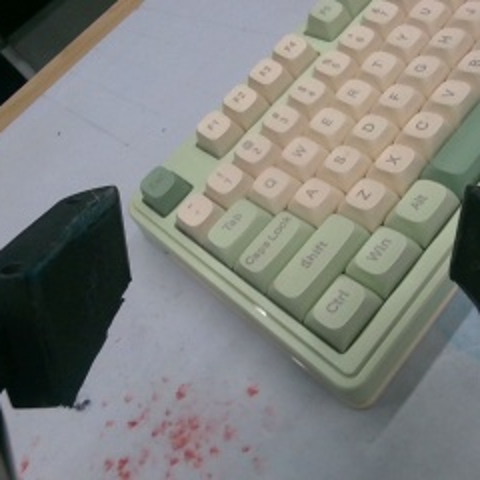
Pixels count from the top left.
Please compare the keyboard seen at x=423, y=97 and the Ctrl key seen at x=341, y=315 and say which is nearer to the camera.
Ctrl key
Camera-to-green space bar seen at x=469, y=153 range, in inches?
6.2
Width of the Ctrl key seen at x=341, y=315 please. Report lengths in inches.
0.7
